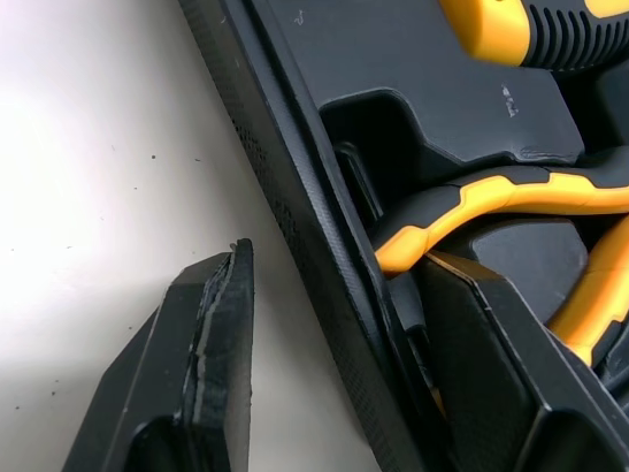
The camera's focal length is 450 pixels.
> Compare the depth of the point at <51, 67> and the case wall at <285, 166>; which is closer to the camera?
The nearer to the camera, of the point at <51, 67> and the case wall at <285, 166>, is the case wall at <285, 166>.
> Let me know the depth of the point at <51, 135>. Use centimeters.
Relative to the camera, the point at <51, 135> sits at a depth of 9.9 cm.
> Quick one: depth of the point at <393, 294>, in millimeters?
The point at <393, 294> has a depth from the camera of 88 mm.
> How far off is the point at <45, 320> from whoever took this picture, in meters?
The point at <45, 320> lies at roughly 0.089 m from the camera.
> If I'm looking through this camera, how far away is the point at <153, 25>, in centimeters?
Seen from the camera, the point at <153, 25> lies at a depth of 11.3 cm.
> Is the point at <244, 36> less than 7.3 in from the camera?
Yes.
